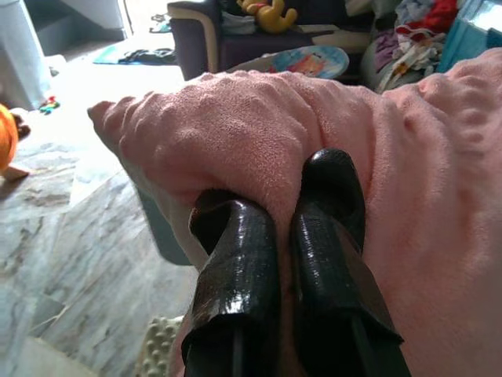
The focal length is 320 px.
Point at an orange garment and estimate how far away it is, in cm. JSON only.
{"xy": [8, 123], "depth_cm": 117.5}
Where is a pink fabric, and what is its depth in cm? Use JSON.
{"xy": [239, 133], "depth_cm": 9.0}
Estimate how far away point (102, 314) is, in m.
0.908
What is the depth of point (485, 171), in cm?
12.9
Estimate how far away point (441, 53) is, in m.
1.024
